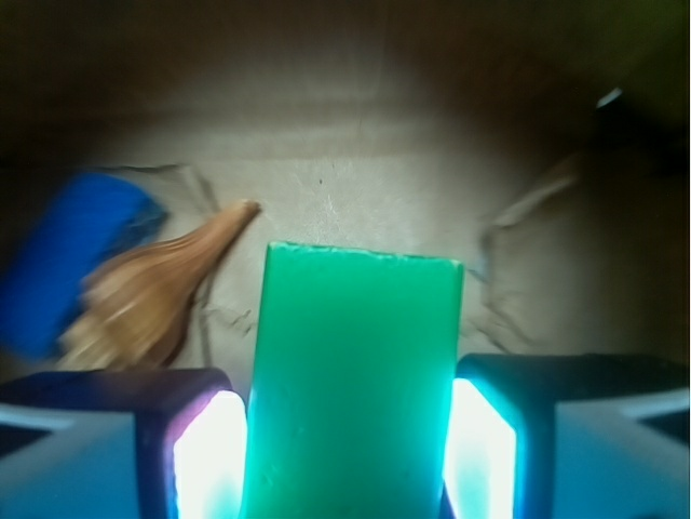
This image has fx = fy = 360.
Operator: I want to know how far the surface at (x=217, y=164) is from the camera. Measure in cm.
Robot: 13.6
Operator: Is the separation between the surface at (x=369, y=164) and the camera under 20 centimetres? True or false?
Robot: True.
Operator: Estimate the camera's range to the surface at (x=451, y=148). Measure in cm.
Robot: 13.7
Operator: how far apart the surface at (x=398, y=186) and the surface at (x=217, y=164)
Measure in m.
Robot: 0.070
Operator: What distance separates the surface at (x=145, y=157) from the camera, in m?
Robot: 0.135
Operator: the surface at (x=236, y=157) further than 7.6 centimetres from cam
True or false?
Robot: True.
